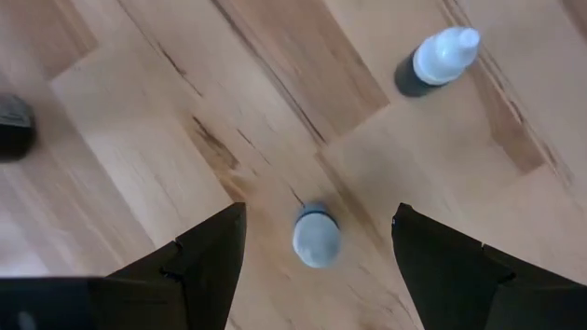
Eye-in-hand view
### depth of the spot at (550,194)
about 14.0 centimetres

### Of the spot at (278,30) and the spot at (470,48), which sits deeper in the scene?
the spot at (278,30)

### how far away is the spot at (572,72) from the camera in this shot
about 13.8 centimetres

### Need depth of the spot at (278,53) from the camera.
about 14.2 centimetres

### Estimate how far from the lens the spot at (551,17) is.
about 13.7 centimetres

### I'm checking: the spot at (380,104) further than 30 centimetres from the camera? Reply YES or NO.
NO

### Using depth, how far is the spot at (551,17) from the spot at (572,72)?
about 2.7 centimetres

